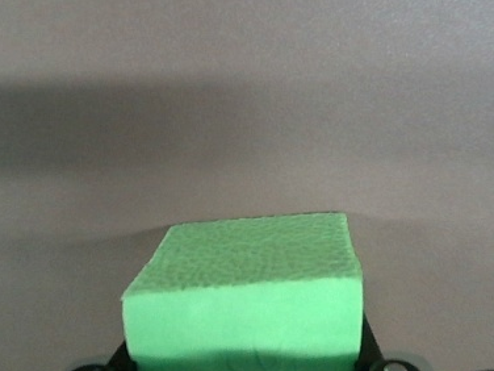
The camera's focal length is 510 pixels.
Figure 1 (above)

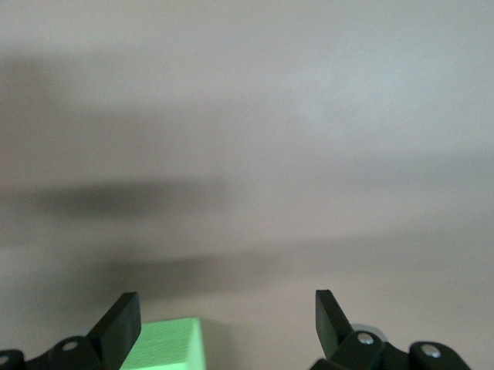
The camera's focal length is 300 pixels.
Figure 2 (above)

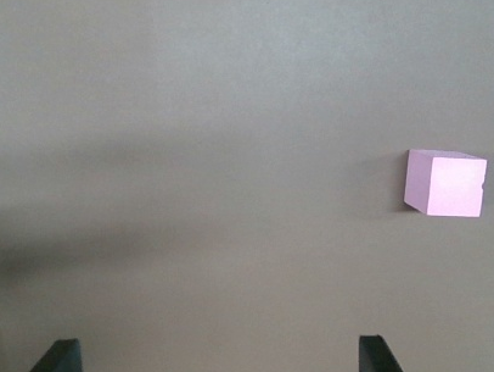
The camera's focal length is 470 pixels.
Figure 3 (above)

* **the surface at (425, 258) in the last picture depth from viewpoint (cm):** 56.3
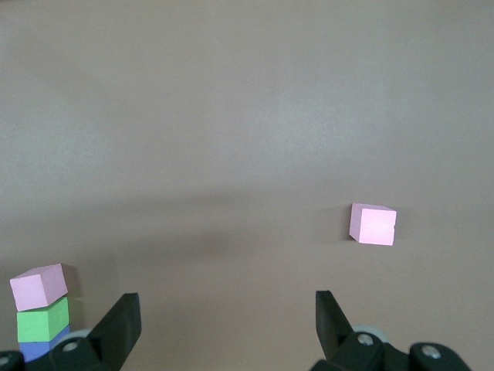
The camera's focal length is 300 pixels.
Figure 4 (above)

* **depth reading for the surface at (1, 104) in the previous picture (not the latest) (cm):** 47.7
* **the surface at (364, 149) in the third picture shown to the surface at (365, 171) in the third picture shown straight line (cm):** 2.5
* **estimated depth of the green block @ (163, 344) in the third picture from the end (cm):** 23.9
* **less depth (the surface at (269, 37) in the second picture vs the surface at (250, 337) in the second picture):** surface at (269, 37) in the second picture
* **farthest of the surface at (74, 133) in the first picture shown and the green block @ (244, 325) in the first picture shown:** surface at (74, 133) in the first picture shown
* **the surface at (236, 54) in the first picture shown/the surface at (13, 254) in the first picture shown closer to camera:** surface at (236, 54) in the first picture shown
